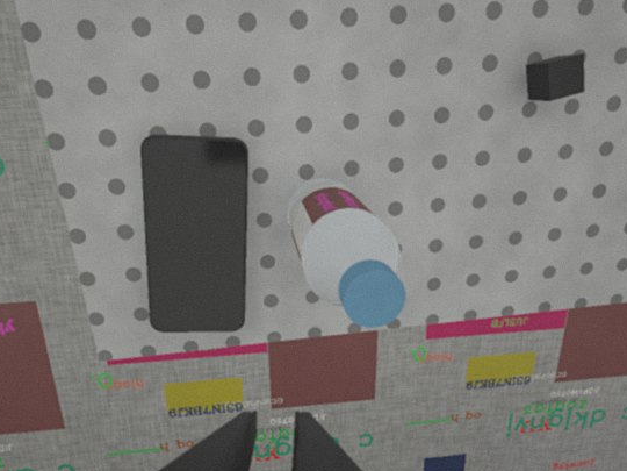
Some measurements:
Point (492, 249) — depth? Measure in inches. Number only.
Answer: 15.1
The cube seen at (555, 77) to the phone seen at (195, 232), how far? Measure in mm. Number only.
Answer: 280
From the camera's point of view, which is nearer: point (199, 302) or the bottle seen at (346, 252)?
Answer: bottle seen at (346, 252)
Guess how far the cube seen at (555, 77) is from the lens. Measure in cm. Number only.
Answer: 31.6
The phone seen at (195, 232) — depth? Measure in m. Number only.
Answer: 0.331
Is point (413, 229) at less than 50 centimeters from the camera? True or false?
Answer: true
